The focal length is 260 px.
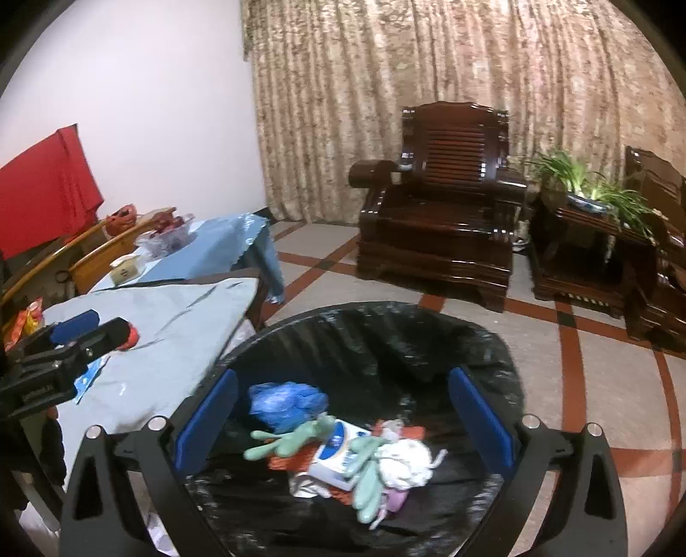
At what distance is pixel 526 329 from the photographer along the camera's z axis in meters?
0.956

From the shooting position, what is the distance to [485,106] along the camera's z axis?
46.21 inches

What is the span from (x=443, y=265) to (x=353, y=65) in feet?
5.719

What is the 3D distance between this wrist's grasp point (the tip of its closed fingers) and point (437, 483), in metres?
0.192

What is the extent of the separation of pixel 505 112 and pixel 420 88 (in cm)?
61.2

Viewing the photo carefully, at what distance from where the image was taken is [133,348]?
0.374 m

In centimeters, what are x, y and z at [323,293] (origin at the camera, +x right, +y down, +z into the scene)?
(-10.3, 0.7, 138.3)

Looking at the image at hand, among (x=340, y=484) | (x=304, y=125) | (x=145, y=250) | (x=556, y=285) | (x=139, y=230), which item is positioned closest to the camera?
(x=340, y=484)

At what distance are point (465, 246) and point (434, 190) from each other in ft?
2.108

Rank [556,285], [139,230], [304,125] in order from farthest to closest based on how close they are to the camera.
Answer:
[304,125], [139,230], [556,285]

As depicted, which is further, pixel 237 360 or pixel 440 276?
pixel 440 276

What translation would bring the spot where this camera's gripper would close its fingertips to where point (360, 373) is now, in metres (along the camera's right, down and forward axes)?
(0.024, 0.080, 0.238)

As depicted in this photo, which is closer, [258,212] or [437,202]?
[437,202]

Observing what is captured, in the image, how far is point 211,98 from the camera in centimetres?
167.5

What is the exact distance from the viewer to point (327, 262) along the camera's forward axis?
1.690 meters

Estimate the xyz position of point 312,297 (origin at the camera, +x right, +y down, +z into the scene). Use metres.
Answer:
(-0.160, 0.025, 1.367)

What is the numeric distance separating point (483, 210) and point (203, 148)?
87.56 inches

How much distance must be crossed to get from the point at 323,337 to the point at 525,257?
68.48 inches

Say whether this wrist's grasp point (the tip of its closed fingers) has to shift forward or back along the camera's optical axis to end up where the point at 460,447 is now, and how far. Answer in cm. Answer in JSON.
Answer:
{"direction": "forward", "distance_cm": 8.0}

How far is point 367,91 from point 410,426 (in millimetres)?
2170

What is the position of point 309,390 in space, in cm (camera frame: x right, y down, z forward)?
(-4.6, 13.3, 33.7)

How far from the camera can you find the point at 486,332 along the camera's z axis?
0.261m

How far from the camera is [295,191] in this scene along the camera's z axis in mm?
2413

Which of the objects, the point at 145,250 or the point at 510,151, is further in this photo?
the point at 510,151

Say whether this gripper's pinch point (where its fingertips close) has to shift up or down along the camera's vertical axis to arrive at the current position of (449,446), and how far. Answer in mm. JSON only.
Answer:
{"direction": "down", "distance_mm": 124}

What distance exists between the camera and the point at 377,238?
1.289 m

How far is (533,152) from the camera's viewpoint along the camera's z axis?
3.779 ft
